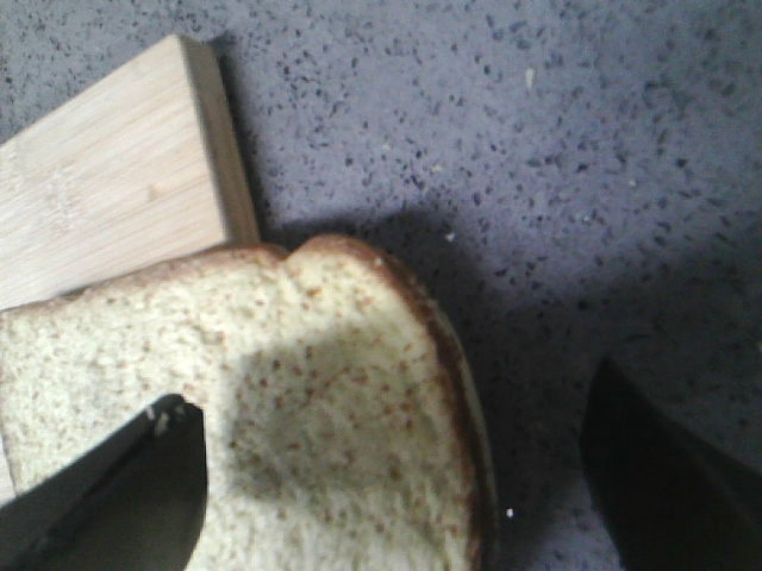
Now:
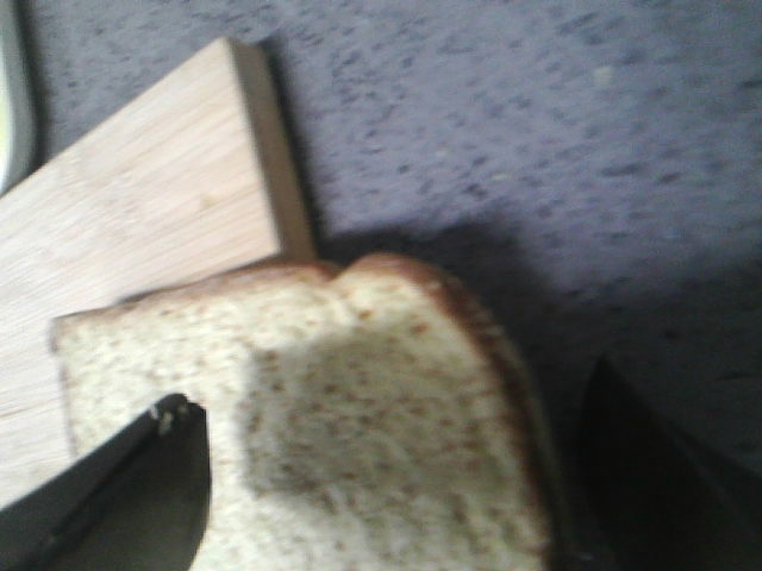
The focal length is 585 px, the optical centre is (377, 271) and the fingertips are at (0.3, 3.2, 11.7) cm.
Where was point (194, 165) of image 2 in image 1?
[142, 158]
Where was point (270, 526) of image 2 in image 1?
[214, 504]
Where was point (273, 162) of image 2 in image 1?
[222, 155]
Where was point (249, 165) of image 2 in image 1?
[198, 158]
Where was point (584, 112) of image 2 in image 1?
[512, 109]
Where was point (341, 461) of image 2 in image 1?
[285, 433]
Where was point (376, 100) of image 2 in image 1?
[324, 97]
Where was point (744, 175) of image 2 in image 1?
[647, 163]
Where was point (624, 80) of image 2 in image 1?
[547, 81]
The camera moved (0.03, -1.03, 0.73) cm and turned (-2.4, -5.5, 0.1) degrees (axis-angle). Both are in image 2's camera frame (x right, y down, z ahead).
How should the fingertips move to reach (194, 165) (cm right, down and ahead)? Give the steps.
Same point in image 1: (142, 158)
Lens distortion: small
Corrected for the turn = (142, 158) rotated by (2.4, 5.5, -0.1) degrees = (203, 137)
Shift in y = 137 − 165 = -28 px
Pixels from centre = 137 − 271 = -134 px
Depth = (focal length × move down − pixels from centre × move ahead) / shift = (585 × (-1.03) − (-134) × 0.73) / (-28) = (-602.55 − (-97.82)) / (-28) = -504.73 / (-28) = 18.0 cm
Right of the camera = (x − centre x) × depth / focal length = (194 − 377) × 18.0 / 585 = -5.6 cm
Down from the camera = (y − centre y) × depth / focal length = (165 − 271) × 18.0 / 585 = -3.3 cm
Offset = (right, down, depth) − fingertips = (-5.6, -3.3, 18.0) − (0.3, 3.2, 11.7) = (-5.9, -6.5, 6.3) cm
Between the fingers? no
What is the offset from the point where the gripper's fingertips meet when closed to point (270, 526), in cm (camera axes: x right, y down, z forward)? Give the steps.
Same point in image 1: (214, 504)
Lens distortion: small
Corrected for the turn = (214, 504) rotated by (2.4, 5.5, -0.1) degrees = (275, 472)
Shift in y = 472 − 526 = -54 px
Pixels from centre = 472 − 271 = 201 px
Depth = (focal length × move down − pixels from centre × move ahead) / shift = (585 × (-1.03) − 201 × 0.73) / (-54) = (-602.55 − 146.73) / (-54) = -749.28 / (-54) = 13.9 cm
Right of the camera = (x − centre x) × depth / focal length = (270 − 377) × 13.9 / 585 = -2.5 cm
Down from the camera = (y − centre y) × depth / focal length = (526 − 271) × 13.9 / 585 = 6.1 cm
Offset = (right, down, depth) − fingertips = (-2.5, 6.1, 13.9) − (0.3, 3.2, 11.7) = (-2.8, 2.9, 2.2) cm
Between the fingers? no
